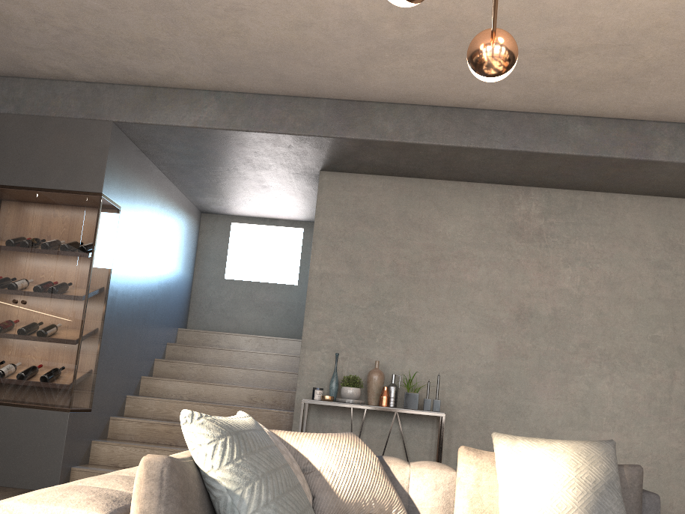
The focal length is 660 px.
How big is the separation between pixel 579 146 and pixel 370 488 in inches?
129

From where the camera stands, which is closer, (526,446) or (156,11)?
(526,446)

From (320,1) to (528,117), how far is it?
1.86 meters

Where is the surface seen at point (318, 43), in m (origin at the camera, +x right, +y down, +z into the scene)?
(-0.15, -1.34, 4.34)

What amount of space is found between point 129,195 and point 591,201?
382cm

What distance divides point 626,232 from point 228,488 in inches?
190

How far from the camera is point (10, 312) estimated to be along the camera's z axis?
4.89m

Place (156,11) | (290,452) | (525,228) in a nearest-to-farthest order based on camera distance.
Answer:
1. (290,452)
2. (156,11)
3. (525,228)

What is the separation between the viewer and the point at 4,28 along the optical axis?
459 cm

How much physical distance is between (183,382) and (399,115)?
3.02m

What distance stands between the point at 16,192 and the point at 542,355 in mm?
4274

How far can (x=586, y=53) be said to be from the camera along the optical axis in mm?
4117

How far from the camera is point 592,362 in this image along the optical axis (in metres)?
5.23

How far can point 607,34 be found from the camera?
390 cm

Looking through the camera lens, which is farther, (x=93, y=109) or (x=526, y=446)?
(x=93, y=109)

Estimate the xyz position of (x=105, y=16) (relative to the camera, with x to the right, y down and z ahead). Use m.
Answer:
(-1.48, -1.49, 4.32)

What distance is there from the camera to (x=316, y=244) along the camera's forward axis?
5.60 meters

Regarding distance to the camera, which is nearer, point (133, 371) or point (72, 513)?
point (72, 513)

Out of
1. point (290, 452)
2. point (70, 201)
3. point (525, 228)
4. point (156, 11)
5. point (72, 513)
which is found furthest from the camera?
point (525, 228)

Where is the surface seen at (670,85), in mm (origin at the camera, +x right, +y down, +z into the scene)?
(2125, -1102, 4371)

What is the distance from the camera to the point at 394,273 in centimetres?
550

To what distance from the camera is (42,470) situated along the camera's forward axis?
461 cm

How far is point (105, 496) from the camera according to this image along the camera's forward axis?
1.36m
